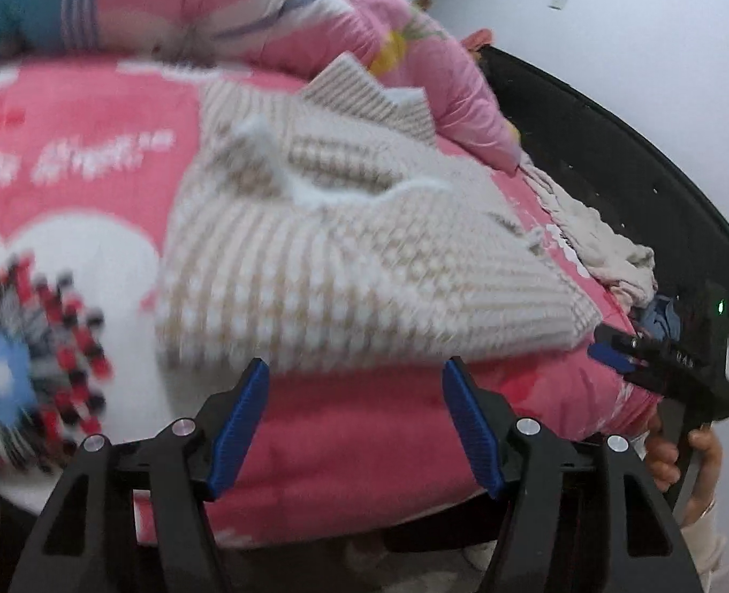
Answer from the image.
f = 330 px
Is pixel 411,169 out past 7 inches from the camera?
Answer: Yes
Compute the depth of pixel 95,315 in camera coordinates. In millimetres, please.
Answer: 120 millimetres
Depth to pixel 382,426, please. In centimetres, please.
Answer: 17.7 centimetres
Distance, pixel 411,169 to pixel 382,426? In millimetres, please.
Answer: 271 millimetres
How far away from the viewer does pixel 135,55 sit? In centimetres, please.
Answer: 36.5 centimetres
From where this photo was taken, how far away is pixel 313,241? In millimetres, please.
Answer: 176 millimetres
